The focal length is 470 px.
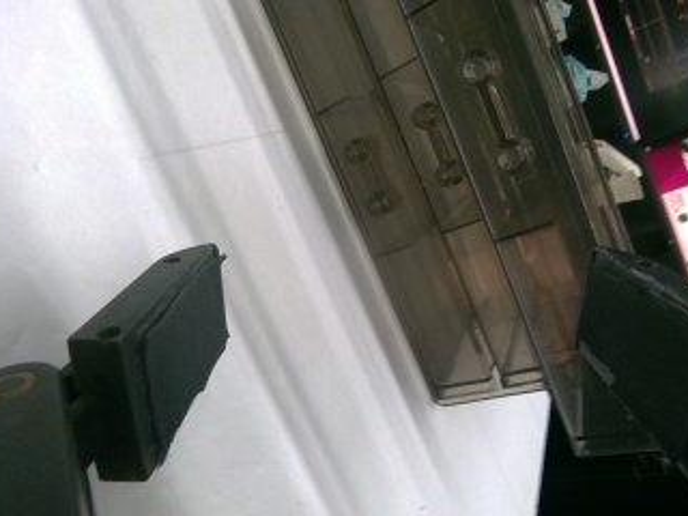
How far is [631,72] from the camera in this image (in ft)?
4.470

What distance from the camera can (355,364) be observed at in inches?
7.48

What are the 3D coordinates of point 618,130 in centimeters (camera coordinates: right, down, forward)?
(85.1, -39.7, 140.9)

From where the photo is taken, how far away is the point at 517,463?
307 mm

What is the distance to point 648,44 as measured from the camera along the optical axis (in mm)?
1329

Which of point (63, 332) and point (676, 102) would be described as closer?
point (63, 332)

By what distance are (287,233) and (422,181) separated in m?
0.064

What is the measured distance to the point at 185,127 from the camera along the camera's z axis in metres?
0.152

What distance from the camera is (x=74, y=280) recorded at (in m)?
0.109

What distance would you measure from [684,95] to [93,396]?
1.698 meters

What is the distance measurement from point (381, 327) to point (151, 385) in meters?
0.154

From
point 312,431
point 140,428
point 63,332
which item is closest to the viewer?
point 140,428

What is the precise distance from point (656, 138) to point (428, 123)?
152.7cm

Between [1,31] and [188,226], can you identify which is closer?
[1,31]

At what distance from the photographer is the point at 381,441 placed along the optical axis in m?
0.190

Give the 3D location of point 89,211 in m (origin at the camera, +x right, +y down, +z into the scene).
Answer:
(-0.063, -0.011, 0.118)

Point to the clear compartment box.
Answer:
(446, 216)

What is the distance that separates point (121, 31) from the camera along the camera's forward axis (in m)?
0.142
